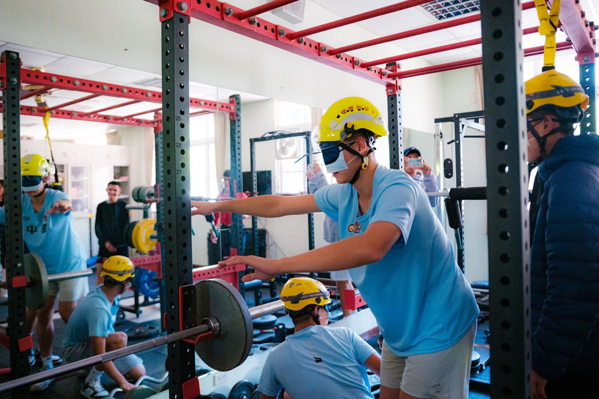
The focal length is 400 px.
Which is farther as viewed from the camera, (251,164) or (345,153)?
(251,164)

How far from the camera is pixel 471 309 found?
1.36 m

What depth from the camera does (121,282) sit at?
3.07 meters

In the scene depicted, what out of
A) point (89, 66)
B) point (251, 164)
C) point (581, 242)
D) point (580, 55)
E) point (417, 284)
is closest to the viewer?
point (581, 242)

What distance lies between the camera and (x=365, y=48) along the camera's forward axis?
488 centimetres

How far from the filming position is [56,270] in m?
3.61

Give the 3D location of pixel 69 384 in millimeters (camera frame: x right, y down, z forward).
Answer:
(-1878, 1512, 3303)

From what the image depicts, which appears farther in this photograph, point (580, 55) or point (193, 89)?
point (193, 89)

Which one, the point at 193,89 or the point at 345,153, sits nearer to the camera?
the point at 345,153

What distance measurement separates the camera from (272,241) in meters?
5.09

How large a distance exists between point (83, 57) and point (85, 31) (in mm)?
162

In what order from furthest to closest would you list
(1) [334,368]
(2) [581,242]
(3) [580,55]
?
(3) [580,55], (1) [334,368], (2) [581,242]

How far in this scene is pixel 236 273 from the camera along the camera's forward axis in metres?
3.91

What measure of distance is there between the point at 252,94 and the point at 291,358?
8.23 ft

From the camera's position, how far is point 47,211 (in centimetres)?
352

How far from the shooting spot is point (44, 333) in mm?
3506

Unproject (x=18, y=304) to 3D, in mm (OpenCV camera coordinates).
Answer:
(-1741, 651, 2512)

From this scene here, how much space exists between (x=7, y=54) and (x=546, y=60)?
9.01 feet

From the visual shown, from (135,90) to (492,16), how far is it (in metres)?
3.02

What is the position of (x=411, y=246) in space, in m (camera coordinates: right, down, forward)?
(0.36, 0.15, 1.30)

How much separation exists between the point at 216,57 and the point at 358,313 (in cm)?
269

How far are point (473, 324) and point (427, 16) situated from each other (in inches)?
166

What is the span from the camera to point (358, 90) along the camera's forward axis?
4.81m
